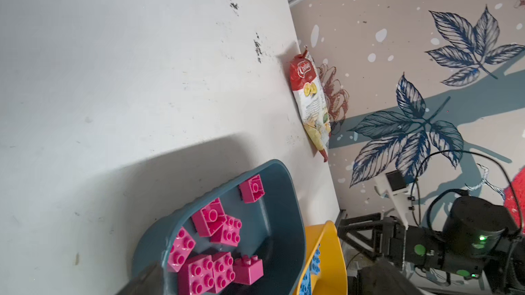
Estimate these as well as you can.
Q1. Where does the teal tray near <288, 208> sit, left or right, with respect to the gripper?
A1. Right

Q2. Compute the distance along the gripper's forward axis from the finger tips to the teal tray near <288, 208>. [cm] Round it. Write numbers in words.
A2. Twenty-three centimetres

